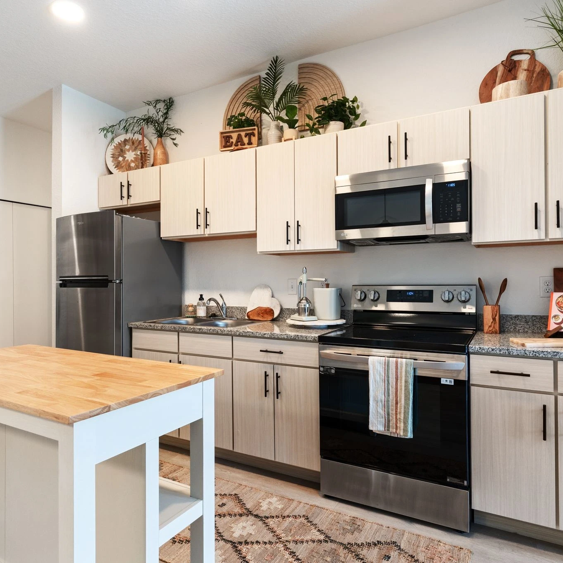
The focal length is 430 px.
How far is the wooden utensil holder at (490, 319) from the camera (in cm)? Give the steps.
Edges: (491, 304), (491, 333)
True size: about 16.4 cm
Size in pixels = 333 - 304 = 29 px
Distance from the camera = focal length * true size / size in pixels = 430 * 16.4 / 29 = 243.2 cm
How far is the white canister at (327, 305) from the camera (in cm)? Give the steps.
Edges: (327, 287), (327, 320)
True size: about 21.6 cm
Size in pixels = 320 - 287 = 33 px
Distance from the camera = focal length * true size / size in pixels = 430 * 21.6 / 33 = 281.5 cm
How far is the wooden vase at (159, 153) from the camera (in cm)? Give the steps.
Edges: (160, 137), (160, 165)
True size: about 23.9 cm
Size in pixels = 165 - 137 = 28 px
Distance from the camera = focal length * true size / size in pixels = 430 * 23.9 / 28 = 367.0 cm
